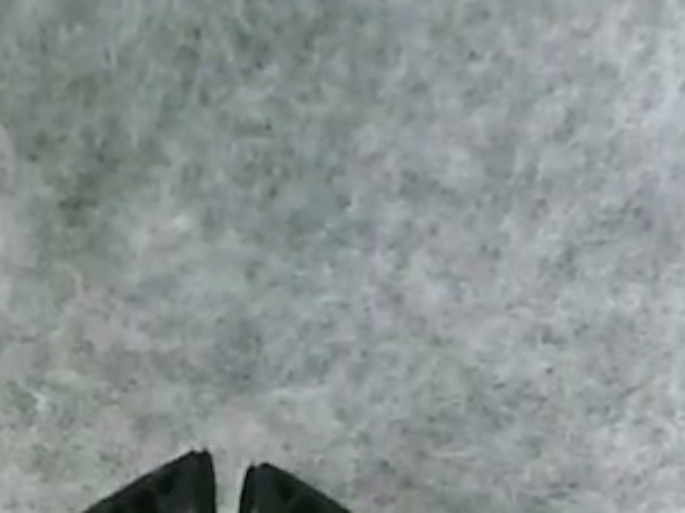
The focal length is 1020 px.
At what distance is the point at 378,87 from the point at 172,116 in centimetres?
2.8

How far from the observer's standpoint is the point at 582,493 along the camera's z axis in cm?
16.5

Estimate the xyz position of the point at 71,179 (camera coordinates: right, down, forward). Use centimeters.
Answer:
(-3.8, -1.1, 14.3)

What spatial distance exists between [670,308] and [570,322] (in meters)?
0.014

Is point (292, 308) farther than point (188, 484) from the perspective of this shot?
Yes

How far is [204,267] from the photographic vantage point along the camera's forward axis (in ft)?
0.487

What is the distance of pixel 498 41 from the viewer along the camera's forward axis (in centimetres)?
13.8

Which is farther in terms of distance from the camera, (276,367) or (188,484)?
(276,367)

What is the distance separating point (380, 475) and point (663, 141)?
6.5 centimetres

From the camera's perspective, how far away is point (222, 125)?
0.141 metres

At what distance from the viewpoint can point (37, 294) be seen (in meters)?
0.150

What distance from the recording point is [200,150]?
142 millimetres

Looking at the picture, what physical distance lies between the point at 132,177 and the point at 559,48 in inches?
2.35

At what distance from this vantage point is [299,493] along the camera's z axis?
0.122 meters

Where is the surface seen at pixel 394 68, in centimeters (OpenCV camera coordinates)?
(0.7, -2.5, 13.9)

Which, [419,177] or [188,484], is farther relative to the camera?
[419,177]

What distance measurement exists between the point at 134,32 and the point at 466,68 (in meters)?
0.044

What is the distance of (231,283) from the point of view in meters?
0.149

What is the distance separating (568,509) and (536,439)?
0.014 meters

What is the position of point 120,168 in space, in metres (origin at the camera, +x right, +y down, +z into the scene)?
(-0.031, -0.012, 0.143)

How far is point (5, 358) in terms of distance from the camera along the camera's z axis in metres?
0.154
